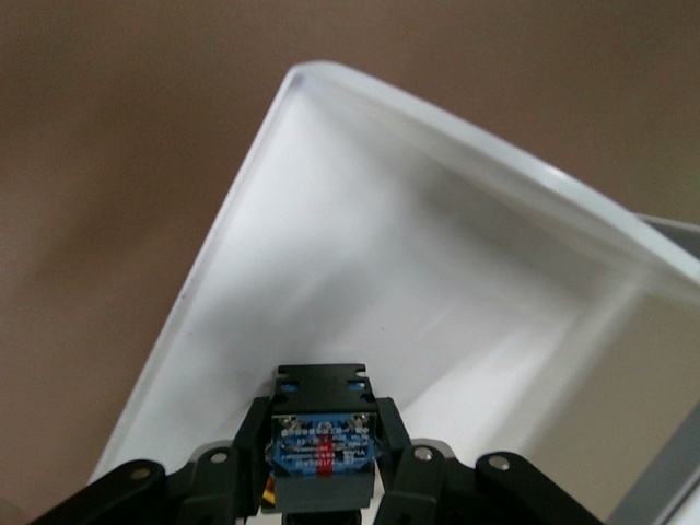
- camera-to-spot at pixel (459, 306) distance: 167 mm
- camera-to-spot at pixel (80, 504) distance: 95 mm
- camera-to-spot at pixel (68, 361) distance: 354 mm
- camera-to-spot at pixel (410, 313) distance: 164 mm
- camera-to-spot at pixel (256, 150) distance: 130 mm
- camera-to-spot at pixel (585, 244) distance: 157 mm
